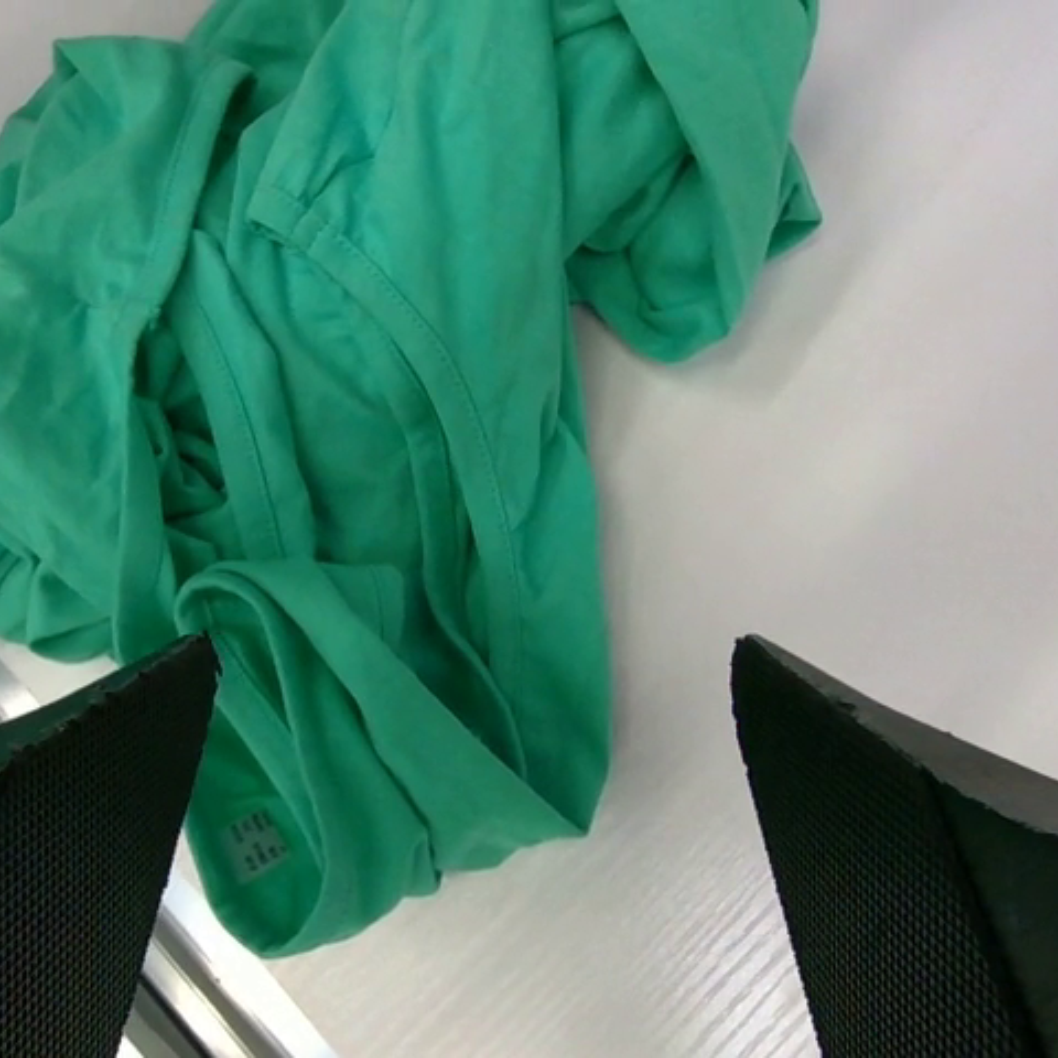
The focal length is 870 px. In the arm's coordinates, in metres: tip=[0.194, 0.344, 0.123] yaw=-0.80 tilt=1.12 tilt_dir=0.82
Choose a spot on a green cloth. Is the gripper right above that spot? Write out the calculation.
Green cloth: at (221, 369)
Going straight down, the gripper lands at: (508, 692)
Offset right in the image ≈ -0.073 m
Offset up in the image ≈ 0.080 m
Image right, in the arm's axes = (cos(yaw), sin(yaw)) = (cos(-0.80), sin(-0.80)) = (0.697, -0.717)
Image up, in the arm's axes = (-sin(yaw), cos(yaw)) = (0.717, 0.697)
Move = offset right × image right + offset up × image up = -0.073 × (0.697, -0.717) + 0.080 × (0.717, 0.697) = (0.006, 0.108) m
Goal = tip + move = (0.194, 0.344) + (0.006, 0.108) = (0.200, 0.452) m
Distance to move = √(0.006² + 0.108²) = 0.108 m
Lined up (within 0.02 m)? 0.108 ≥ 0.02, so no
